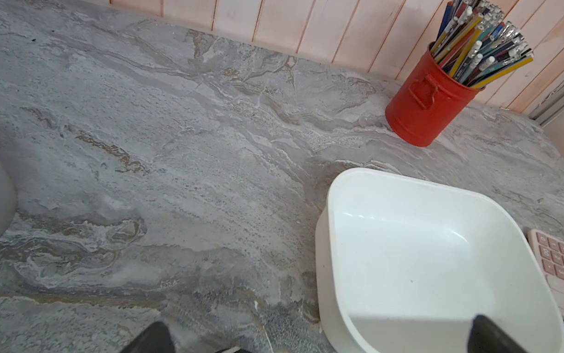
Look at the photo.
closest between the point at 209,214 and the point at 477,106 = point at 209,214
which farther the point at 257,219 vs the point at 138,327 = point at 257,219
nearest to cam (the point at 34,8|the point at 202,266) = point at 202,266
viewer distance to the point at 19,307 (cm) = 23
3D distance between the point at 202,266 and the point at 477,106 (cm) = 59
